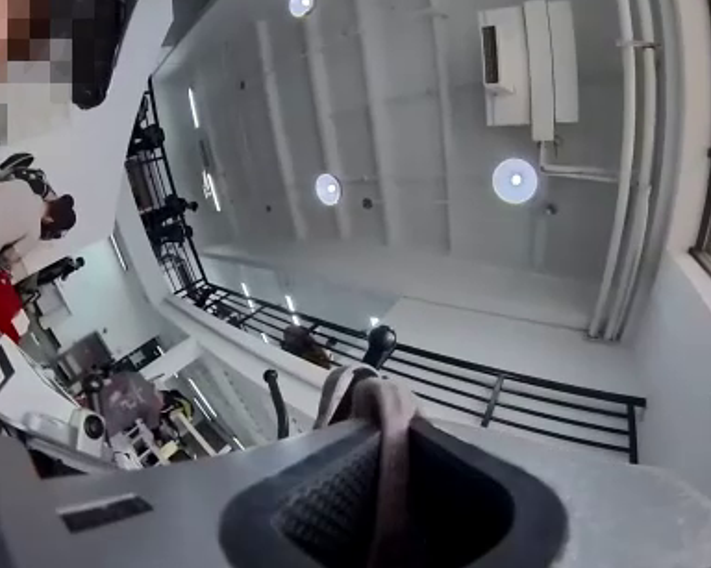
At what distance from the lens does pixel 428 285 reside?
423.0cm

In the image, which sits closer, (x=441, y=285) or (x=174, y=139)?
(x=441, y=285)

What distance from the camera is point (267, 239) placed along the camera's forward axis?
775.6 centimetres

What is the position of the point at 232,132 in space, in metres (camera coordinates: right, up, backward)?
(-3.323, 3.932, -6.710)

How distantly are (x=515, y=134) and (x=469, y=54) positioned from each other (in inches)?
52.76

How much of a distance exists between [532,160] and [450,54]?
1953 millimetres

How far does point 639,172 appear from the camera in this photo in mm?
1681

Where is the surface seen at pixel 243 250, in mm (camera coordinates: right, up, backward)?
(-3068, 896, -7543)

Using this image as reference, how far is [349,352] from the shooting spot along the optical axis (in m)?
3.494

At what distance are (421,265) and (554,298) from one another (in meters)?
2.236

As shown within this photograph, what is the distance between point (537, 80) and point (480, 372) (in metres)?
3.146

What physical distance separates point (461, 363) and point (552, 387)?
0.918 m

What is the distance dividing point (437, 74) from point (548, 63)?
6.000 feet

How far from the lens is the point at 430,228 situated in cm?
475.6

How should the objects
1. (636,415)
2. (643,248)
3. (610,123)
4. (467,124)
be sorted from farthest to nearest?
(467,124) → (610,123) → (643,248) → (636,415)

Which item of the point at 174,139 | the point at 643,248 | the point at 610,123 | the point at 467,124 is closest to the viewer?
the point at 643,248

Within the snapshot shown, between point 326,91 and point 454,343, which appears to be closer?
point 454,343

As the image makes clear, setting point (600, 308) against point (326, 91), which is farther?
point (326, 91)

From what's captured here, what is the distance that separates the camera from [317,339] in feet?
12.918

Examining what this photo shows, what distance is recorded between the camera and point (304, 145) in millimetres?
5674

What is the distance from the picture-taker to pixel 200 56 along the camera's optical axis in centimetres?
618.4

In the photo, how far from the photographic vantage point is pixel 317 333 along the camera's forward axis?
3834 millimetres

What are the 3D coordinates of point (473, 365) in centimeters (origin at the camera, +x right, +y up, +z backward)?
(116.5, -83.1, -260.3)
